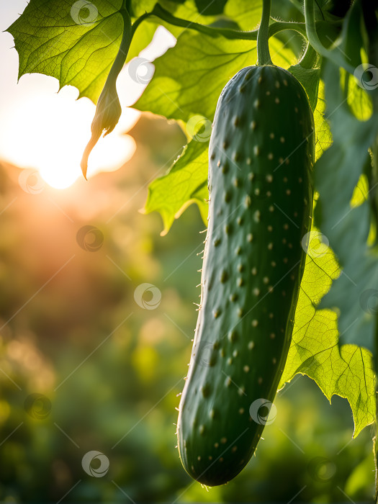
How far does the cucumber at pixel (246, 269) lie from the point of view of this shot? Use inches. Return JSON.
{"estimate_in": 12}
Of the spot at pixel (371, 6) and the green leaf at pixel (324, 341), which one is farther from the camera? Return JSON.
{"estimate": "green leaf at pixel (324, 341)"}
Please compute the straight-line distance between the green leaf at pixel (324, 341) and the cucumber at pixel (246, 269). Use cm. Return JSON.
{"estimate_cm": 8}
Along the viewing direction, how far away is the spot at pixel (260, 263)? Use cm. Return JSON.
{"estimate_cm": 31}
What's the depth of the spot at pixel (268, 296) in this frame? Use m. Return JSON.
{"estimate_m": 0.30}
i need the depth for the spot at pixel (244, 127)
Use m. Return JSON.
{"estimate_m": 0.32}
